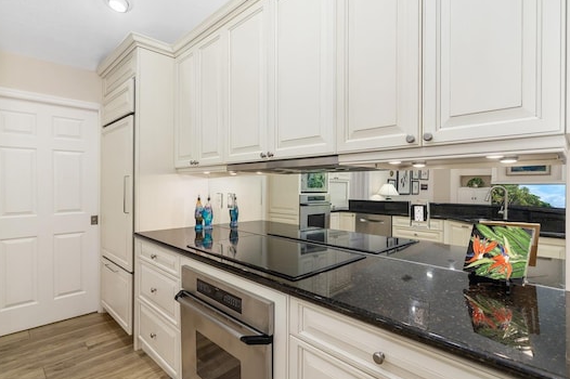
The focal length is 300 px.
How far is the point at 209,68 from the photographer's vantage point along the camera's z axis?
6.89 ft

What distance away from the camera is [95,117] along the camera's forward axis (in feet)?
9.86

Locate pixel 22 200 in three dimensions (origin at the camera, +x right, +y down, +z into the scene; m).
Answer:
(-2.24, 0.10, 2.69)

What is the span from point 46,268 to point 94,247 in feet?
1.29

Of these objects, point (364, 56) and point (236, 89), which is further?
point (236, 89)

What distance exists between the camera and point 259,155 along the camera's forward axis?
1772 millimetres

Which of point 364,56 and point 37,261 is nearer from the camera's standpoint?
point 364,56

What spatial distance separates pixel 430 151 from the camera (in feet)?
3.70

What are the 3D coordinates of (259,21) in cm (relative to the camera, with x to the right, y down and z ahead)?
(-14, -95, 173)

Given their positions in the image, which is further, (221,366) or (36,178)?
(36,178)

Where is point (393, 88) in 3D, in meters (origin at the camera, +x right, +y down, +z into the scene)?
(0.43, -0.40, 1.18)

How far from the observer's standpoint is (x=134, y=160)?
91.4 inches

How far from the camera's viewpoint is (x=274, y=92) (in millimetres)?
1657

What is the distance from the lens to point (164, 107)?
2.44m

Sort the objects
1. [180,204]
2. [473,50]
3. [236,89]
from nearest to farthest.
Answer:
[473,50], [236,89], [180,204]

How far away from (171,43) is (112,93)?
708mm

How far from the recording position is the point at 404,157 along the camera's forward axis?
1.20 metres

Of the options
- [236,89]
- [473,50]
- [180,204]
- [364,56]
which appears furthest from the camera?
[180,204]

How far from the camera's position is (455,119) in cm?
104

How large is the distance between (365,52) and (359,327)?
1066mm

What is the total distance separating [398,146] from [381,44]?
42 cm

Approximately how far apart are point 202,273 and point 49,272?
6.96ft

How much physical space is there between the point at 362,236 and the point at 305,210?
0.46m
